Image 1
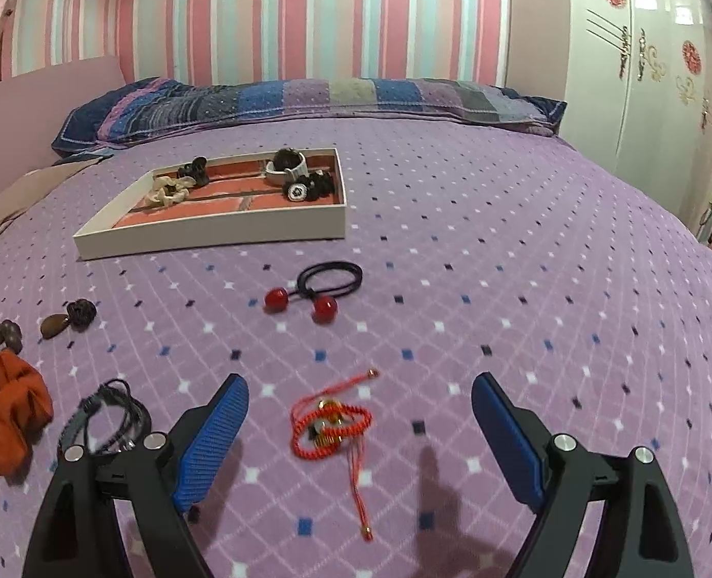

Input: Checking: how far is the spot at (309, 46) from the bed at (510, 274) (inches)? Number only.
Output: 66.0
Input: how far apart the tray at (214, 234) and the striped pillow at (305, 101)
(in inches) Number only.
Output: 35.1
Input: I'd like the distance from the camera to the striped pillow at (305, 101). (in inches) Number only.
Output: 37.4
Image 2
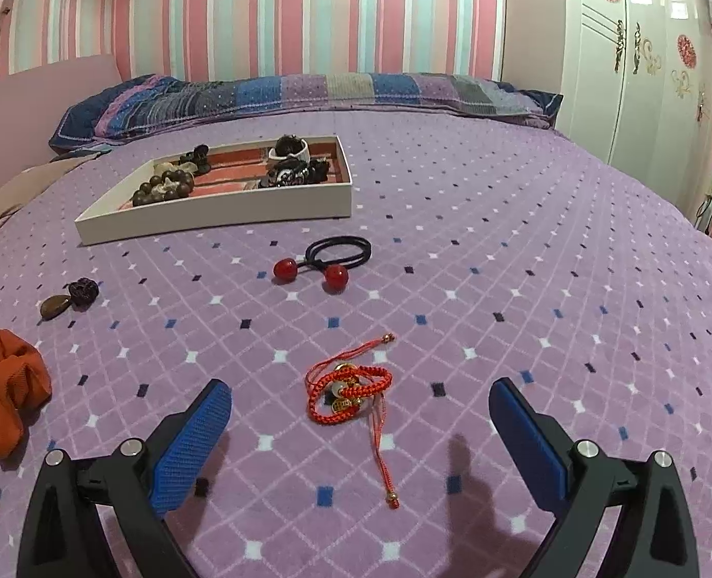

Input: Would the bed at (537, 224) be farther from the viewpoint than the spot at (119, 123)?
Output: no
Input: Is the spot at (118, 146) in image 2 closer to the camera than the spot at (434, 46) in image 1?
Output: yes
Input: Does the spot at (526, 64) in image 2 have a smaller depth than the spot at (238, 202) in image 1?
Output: no
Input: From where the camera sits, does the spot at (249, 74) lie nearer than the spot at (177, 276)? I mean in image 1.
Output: no
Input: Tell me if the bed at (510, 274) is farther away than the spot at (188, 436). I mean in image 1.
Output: yes
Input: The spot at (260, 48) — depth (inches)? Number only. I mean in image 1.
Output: 50.4
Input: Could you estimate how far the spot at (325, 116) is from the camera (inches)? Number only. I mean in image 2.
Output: 33.6
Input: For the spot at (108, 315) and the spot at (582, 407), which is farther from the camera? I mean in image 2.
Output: spot at (108, 315)
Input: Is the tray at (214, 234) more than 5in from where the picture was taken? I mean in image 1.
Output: yes
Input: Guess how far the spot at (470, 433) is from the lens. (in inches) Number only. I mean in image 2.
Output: 5.1
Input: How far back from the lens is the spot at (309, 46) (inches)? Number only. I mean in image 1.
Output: 51.1
